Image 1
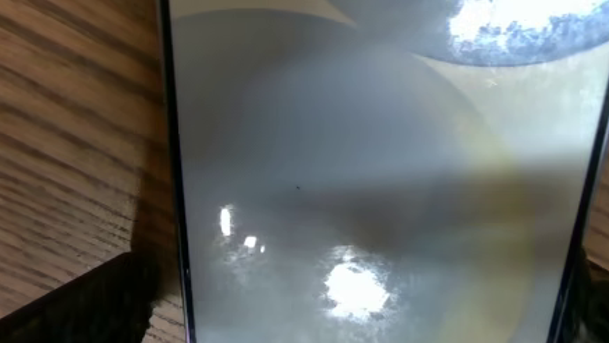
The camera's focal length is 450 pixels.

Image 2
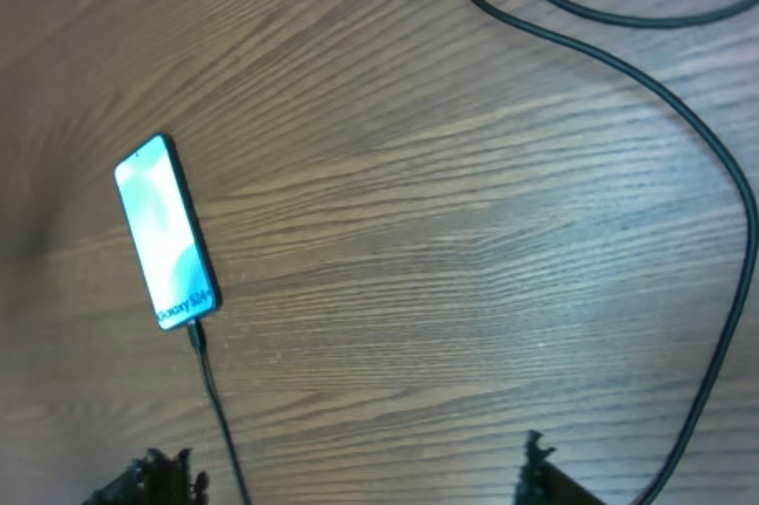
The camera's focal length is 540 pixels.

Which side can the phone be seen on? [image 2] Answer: left
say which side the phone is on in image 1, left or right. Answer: right
